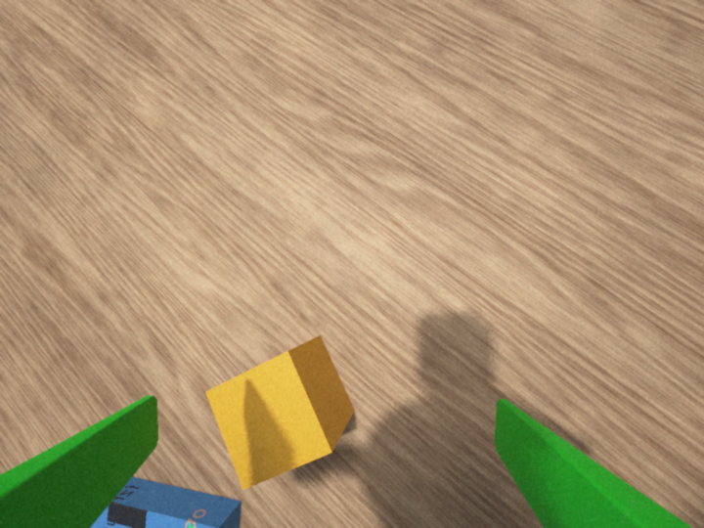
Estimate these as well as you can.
Along the camera's viewing axis, pixel (350, 321) is 183 millimeters out.
Relative to the camera, the cube seen at (282, 413) sits at a depth of 139 millimeters.
The camera sees pixel (276, 336) at a depth of 192 millimeters.
The range from the camera to pixel (352, 107) is 192 millimeters.
The estimated depth of pixel (461, 277) from the camera is 171 millimeters.
Measured from the camera, the farther of pixel (639, 316) and pixel (8, 184) is pixel (8, 184).
The z-distance from the camera to pixel (431, 506) is 166 millimeters.
